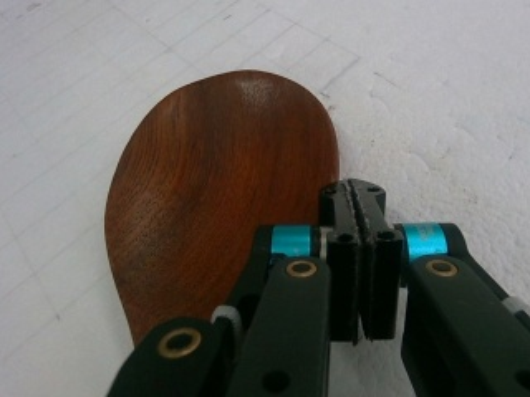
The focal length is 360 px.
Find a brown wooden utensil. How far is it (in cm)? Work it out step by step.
Position in the image: (229, 161)
Edge pixels: (113, 271), (312, 96)
Apparent span = √((312 - 113)² + (271 - 96)²) = 265 px
Physical span ≈ 7.4 cm
Distance = focal length × physical span / apparent span = 360 × 7.4 / 265 = 10.1 cm
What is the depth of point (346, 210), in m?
0.08
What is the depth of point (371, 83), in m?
0.14
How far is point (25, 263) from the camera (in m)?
0.12
